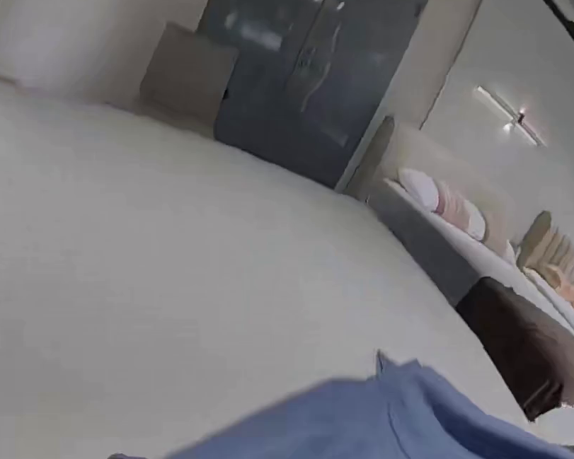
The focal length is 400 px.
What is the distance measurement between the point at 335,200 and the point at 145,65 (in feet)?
5.882

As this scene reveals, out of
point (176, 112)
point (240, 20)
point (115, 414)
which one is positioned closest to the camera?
point (115, 414)

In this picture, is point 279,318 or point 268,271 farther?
point 268,271

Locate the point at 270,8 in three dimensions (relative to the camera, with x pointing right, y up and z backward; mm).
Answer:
(-10, 1519, -2576)

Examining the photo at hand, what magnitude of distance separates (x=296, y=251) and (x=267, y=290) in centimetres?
20.6

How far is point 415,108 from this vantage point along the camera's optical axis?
3.204 metres

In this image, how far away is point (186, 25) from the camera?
2.427 m

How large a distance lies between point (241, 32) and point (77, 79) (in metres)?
1.142

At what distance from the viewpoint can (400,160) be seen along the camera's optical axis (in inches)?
122.55

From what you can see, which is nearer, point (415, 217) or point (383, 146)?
point (415, 217)

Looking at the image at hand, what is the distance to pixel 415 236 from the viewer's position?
2556 mm

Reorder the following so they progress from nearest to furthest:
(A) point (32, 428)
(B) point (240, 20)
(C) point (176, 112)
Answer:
(A) point (32, 428), (C) point (176, 112), (B) point (240, 20)

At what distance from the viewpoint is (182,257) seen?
1.781 ft

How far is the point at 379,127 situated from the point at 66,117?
105.91 inches

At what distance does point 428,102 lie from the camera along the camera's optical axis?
320.4 cm

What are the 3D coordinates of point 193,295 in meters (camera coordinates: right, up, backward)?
(-0.112, -0.080, -0.476)

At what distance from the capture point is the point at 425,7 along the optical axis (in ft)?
9.323

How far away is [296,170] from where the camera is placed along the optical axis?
3.202 meters

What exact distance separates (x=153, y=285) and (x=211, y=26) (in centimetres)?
253.4

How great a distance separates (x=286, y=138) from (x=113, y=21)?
147.5 cm

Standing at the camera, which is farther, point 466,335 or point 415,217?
point 415,217

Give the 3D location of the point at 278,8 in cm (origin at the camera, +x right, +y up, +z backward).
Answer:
(4.2, 152.1, -259.5)

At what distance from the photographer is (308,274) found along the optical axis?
0.715m
